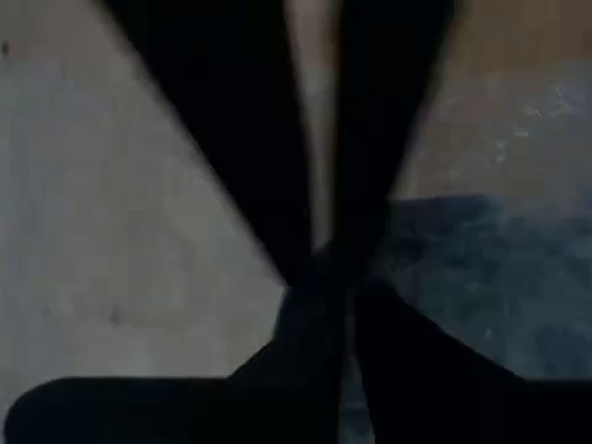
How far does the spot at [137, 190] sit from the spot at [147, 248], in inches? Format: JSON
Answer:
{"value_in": 1.2}
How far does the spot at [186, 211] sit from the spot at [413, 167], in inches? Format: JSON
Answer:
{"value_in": 4.6}
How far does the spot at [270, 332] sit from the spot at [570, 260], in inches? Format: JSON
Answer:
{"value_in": 5.9}
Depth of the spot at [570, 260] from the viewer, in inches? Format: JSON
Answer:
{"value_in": 7.3}
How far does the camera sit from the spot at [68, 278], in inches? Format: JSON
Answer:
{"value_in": 8.3}
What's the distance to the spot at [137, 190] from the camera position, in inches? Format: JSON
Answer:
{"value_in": 8.2}
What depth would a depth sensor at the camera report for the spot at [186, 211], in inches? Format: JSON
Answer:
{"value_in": 8.1}
